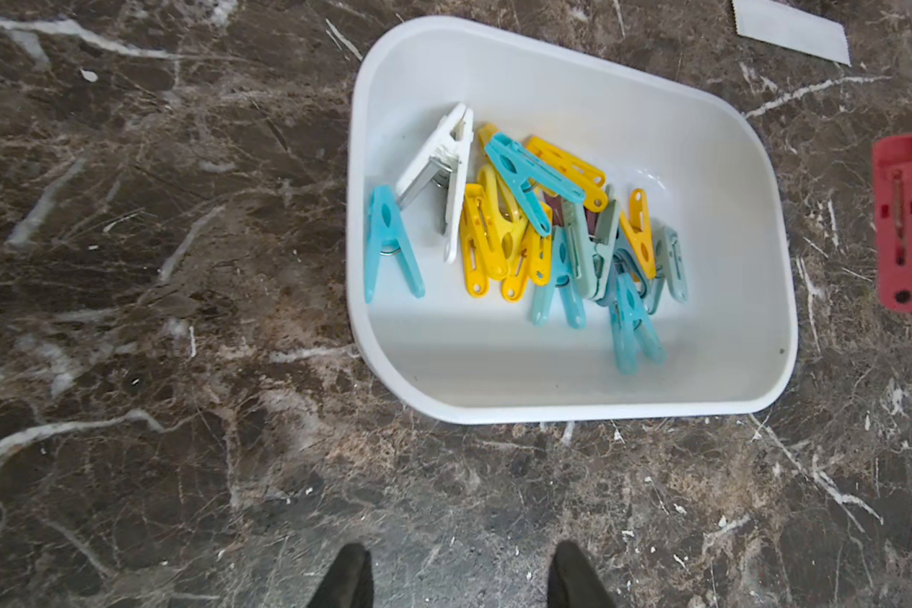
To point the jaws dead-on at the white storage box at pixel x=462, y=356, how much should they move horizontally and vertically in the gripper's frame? 3 millimeters to the right and 52 millimeters down
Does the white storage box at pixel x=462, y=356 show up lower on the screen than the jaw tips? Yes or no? No
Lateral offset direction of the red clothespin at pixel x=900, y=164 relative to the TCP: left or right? Right
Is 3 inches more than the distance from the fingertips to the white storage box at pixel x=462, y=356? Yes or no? No
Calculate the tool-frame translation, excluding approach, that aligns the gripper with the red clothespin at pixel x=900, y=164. 152 millimeters to the right and 52 millimeters up
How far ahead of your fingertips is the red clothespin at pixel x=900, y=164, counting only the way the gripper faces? 104 millimeters
